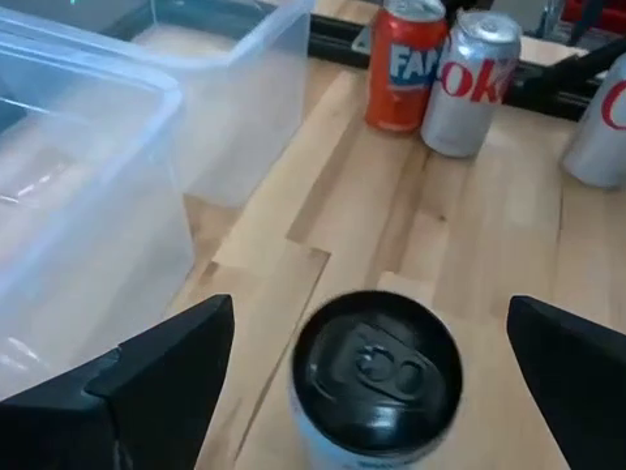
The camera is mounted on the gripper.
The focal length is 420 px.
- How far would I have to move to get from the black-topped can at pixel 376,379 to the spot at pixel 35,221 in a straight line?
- 357 mm
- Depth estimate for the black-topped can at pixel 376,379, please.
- 125 mm
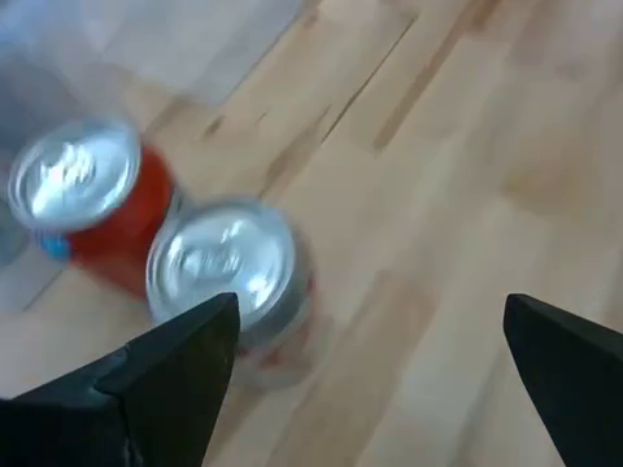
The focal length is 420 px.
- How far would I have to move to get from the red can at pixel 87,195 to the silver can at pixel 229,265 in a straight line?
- 67 mm
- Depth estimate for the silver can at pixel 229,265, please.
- 155 mm
